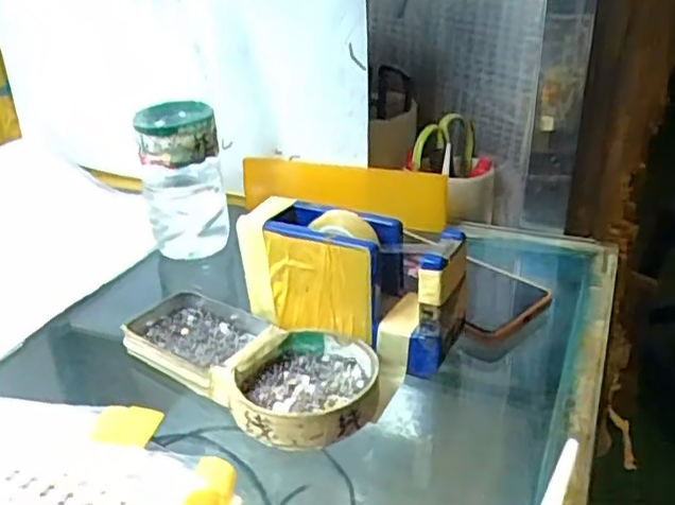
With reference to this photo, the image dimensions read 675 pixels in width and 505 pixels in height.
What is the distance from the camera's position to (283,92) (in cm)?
60.0

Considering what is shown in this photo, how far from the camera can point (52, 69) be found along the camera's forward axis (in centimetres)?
70.7

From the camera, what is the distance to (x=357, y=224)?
0.40 meters

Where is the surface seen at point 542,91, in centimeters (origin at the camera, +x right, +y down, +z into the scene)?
(18.1, -14.2, 60.3)

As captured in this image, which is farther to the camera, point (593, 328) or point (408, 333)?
point (593, 328)

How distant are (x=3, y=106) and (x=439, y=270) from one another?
1.967 ft

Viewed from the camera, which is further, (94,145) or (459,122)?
(94,145)

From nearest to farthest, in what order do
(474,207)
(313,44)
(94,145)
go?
1. (313,44)
2. (474,207)
3. (94,145)

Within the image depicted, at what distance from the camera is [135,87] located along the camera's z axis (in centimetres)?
67.0

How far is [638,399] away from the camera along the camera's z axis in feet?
5.40

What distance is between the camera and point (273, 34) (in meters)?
0.58

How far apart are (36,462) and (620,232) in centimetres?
126.6

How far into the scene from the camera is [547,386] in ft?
2.06

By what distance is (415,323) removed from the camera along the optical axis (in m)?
0.40

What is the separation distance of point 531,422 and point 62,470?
0.43 meters

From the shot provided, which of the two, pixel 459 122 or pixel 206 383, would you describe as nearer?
pixel 206 383

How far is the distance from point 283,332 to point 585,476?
185 millimetres

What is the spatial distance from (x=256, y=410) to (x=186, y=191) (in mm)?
239

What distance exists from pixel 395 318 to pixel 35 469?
0.677ft

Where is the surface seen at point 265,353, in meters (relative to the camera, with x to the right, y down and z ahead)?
(-0.043, 0.061, 0.409)

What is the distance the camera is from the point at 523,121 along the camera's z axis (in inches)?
24.69

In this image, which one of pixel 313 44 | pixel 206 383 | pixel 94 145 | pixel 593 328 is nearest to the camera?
pixel 206 383

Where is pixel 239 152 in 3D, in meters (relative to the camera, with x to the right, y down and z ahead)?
(-0.094, -0.096, 0.657)
